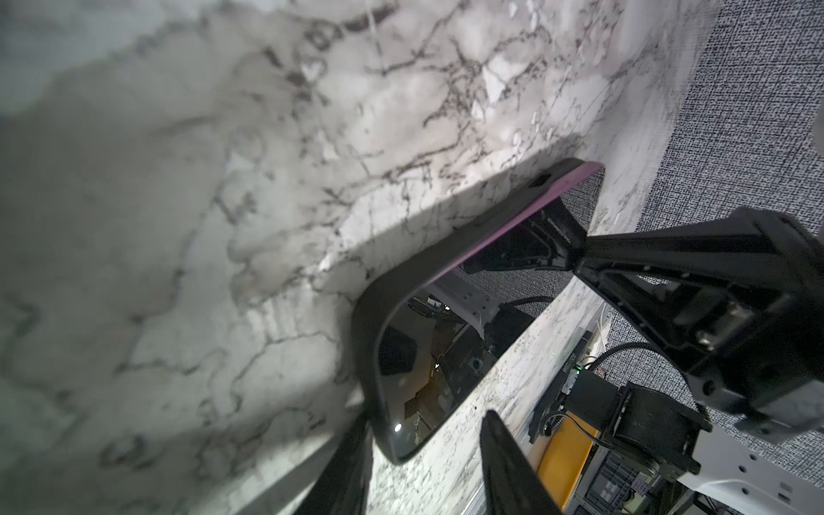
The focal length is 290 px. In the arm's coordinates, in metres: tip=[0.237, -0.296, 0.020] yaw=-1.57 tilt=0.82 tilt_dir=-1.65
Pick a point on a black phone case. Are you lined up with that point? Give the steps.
Black phone case: pixel (490, 213)
Spot straight below the gripper: (414, 425)
Gap right in the picture ≈ 0.050 m
Gap up in the picture ≈ 0.053 m
Picture right, in the arm's axes = (cos(yaw), sin(yaw)) = (cos(-1.57), sin(-1.57)) = (0.001, -1.000)
Picture up, in the arm's axes = (-sin(yaw), cos(yaw)) = (1.000, 0.001)
Move = gap right · picture right + gap up · picture up = 0.050 · (0.001, -1.000) + 0.053 · (1.000, 0.001) = (0.053, -0.050) m
New position = tip + move = (0.237, -0.296) + (0.053, -0.050) = (0.290, -0.346) m
Length of the move = √(0.053² + (-0.050)²) = 0.073 m
Lined up (within 0.02 m)? 0.073 ≥ 0.02, so no
